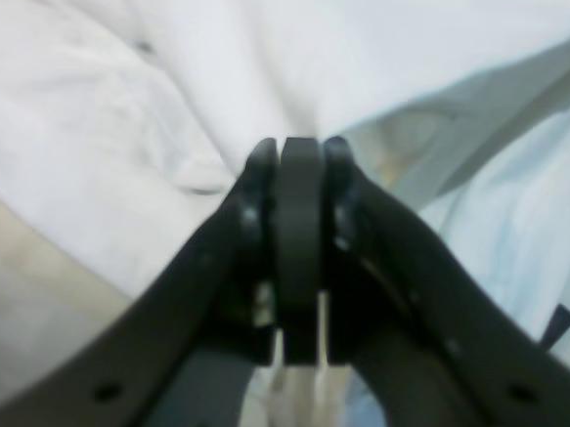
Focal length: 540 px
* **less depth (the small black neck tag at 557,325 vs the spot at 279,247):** The spot at 279,247.
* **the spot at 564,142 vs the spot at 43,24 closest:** The spot at 564,142.
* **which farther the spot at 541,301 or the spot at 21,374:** The spot at 21,374.
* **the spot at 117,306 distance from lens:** 25 centimetres.
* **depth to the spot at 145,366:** 6 centimetres.
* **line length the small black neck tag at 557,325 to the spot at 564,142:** 7 centimetres.
